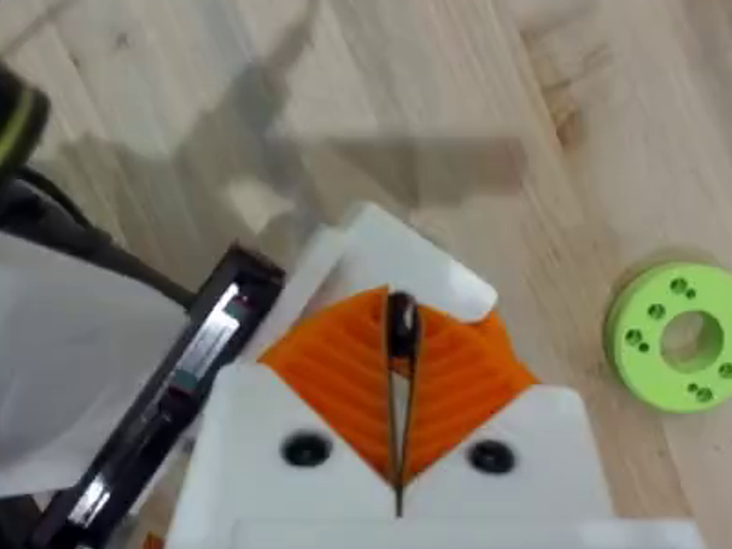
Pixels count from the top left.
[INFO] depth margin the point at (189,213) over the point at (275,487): 25.7 cm.
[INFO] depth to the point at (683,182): 38.7 cm.
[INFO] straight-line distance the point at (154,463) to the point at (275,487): 9.3 cm.
